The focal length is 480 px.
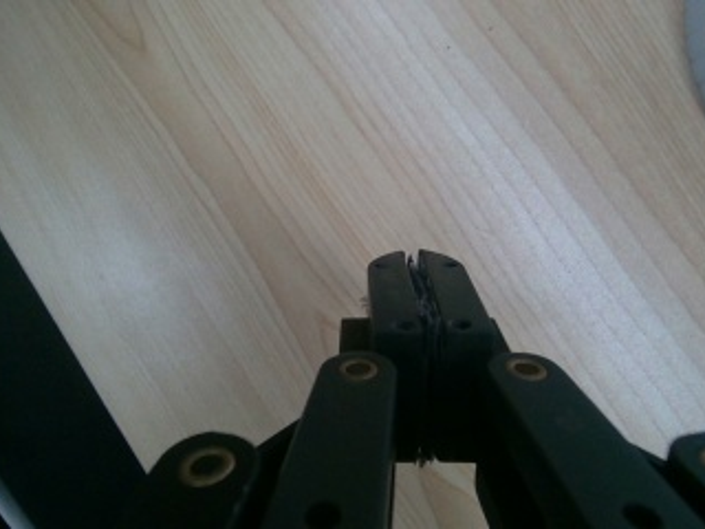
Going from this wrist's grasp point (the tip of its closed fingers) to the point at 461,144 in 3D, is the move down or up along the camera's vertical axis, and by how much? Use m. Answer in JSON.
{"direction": "up", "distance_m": 0.055}

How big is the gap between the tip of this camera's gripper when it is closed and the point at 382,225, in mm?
86

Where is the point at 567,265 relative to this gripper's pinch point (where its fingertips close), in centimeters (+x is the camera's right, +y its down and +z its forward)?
(7.1, -0.6, 7.2)

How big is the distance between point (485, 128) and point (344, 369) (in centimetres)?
14.7

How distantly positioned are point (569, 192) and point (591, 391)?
7.8 cm

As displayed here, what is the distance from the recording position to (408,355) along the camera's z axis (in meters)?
0.080

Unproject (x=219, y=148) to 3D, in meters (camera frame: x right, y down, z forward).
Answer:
(-0.056, -0.049, 0.205)

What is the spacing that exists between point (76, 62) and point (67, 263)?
8.9 centimetres

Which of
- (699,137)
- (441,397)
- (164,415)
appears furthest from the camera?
(164,415)

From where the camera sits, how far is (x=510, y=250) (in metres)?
0.187

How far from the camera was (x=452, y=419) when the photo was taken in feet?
0.264

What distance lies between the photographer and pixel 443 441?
81mm

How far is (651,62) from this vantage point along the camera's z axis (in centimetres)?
18.2

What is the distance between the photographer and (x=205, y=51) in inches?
8.17

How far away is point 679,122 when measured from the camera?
0.590 feet

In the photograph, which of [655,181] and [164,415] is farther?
[164,415]

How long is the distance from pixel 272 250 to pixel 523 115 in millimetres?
115

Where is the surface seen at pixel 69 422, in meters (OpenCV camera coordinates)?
(-0.123, 0.069, 0.212)

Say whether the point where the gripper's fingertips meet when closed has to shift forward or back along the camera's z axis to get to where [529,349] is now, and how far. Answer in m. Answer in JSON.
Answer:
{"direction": "forward", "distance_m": 0.074}

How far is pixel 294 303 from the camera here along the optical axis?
0.199 metres

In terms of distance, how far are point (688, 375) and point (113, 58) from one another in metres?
0.271

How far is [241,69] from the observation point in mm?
205

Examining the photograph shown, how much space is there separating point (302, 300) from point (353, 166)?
5.9 cm

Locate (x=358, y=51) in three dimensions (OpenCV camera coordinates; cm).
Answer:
(0.3, -8.8, 19.8)

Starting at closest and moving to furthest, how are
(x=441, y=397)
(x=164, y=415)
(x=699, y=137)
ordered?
(x=441, y=397) < (x=699, y=137) < (x=164, y=415)

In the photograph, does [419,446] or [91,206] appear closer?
[419,446]
